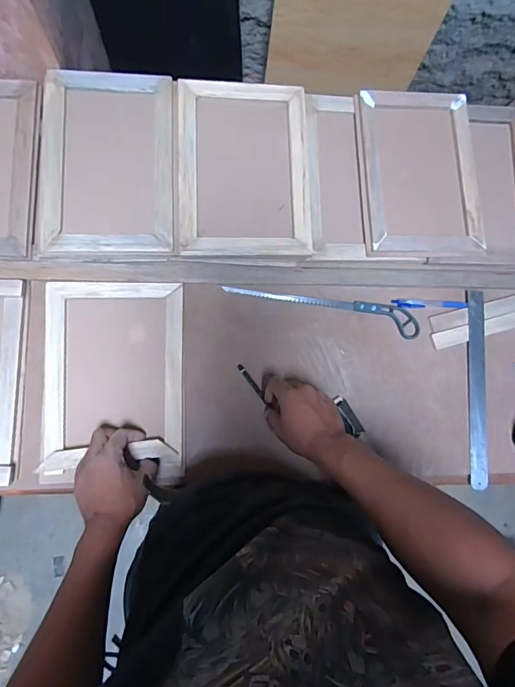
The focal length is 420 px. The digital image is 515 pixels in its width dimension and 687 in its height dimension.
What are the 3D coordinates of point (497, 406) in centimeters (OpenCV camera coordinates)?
(40.4, 10.6, 70.4)

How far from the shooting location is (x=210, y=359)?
659 millimetres

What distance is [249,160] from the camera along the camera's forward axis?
2.245 feet

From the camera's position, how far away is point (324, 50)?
0.86 metres

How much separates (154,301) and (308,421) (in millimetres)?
301

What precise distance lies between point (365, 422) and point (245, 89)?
58.8cm

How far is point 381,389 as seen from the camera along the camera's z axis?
0.68m

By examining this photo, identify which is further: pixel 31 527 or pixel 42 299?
pixel 31 527

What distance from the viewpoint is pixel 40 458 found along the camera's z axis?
0.61m

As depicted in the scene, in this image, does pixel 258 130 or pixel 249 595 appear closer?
pixel 249 595

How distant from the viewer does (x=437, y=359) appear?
695mm

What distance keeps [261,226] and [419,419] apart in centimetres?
40.4

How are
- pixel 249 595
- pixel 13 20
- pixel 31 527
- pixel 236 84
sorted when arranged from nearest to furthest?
1. pixel 249 595
2. pixel 13 20
3. pixel 236 84
4. pixel 31 527

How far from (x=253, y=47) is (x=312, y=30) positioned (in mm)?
161

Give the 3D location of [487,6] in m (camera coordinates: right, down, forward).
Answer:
(0.456, -0.668, 0.827)

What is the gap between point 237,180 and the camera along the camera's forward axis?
0.68 metres

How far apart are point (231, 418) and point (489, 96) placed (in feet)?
3.46

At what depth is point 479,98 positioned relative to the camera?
1070mm

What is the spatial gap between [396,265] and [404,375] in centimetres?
18.8

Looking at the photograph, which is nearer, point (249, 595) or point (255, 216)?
point (249, 595)

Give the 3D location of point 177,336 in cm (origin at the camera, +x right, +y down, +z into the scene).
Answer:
(-12.5, -1.2, 65.0)

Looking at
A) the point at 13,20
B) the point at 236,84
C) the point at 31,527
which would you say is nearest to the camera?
the point at 13,20

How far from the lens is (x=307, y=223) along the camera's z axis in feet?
2.19
